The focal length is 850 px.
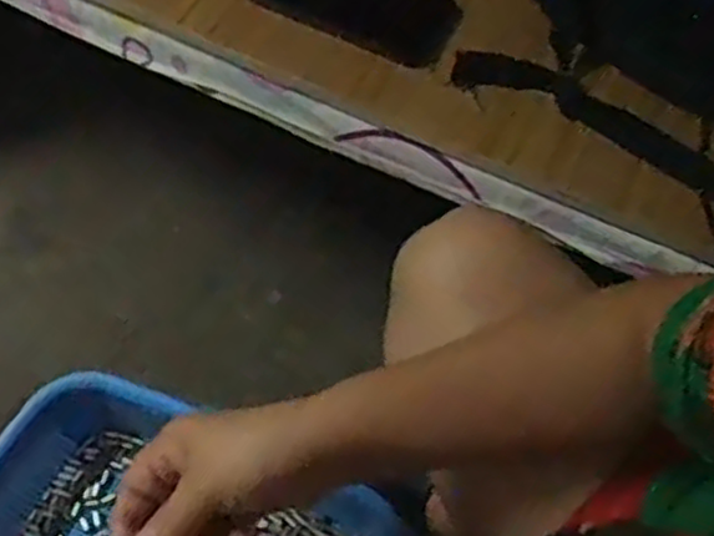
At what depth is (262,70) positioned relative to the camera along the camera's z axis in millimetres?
690

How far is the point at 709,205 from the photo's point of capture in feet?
1.964

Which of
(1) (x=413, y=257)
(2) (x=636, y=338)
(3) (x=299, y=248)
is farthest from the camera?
(3) (x=299, y=248)

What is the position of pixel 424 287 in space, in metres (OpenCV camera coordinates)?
(0.042, 0.012, 0.530)

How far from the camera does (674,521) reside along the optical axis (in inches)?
18.95

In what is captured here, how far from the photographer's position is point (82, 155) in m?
1.106

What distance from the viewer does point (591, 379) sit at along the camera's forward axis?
0.463m

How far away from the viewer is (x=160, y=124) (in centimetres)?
104.5

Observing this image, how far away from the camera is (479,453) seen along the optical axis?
0.478 meters

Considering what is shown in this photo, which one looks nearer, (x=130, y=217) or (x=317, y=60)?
(x=317, y=60)

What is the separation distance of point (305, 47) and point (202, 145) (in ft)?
1.146

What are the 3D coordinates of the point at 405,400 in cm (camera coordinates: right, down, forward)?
(2.6, 7.2, 45.8)

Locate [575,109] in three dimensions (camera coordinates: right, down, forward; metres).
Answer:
(0.165, -0.120, 0.635)

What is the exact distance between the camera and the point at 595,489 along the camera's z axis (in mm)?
499

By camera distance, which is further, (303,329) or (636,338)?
(303,329)

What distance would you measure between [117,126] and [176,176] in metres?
0.104

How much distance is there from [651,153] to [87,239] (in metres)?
0.737

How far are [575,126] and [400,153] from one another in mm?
135

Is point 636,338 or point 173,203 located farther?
point 173,203

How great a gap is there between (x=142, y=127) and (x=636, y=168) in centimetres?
65.2

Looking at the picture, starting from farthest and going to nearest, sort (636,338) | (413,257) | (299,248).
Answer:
(299,248)
(413,257)
(636,338)

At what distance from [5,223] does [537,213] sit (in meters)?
0.765

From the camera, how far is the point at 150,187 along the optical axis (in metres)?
1.073
